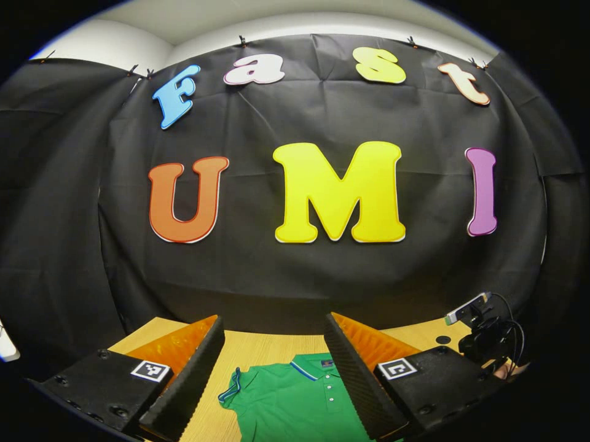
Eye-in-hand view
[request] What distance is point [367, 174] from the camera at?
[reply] Roughly 46.3 centimeters.
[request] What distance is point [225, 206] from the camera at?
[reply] Roughly 48.8 centimeters.
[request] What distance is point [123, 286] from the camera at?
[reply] Roughly 49.5 centimeters.
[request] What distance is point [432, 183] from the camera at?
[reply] Roughly 45.7 centimeters.
